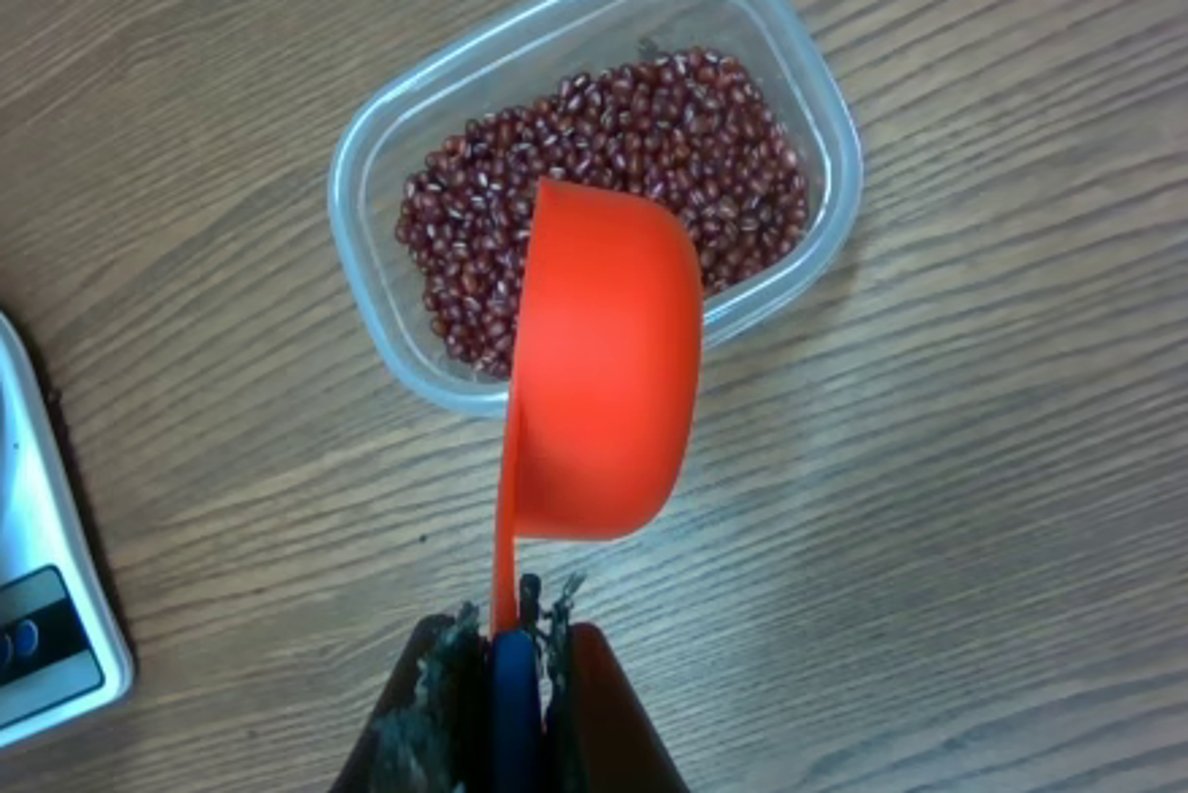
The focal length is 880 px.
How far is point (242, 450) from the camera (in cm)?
36.9
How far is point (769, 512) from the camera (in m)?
0.32
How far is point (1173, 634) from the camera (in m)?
0.28
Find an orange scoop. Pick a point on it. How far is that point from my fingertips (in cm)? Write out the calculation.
Where the fingertips would meet: at (537, 667), depth ≈ 9.5 cm
Orange scoop: at (610, 320), depth ≈ 12.4 cm
Ahead = object depth − fingertip depth = 12.4 − 9.5 = 2.9 cm
Right of the fingertips ≈ 1.0 cm
Down from the fingertips ≈ -3.8 cm
Distance = √(ahead² + right² + down²) = √(2.9² + 1.0² + (-3.8)²) = 4.9 cm
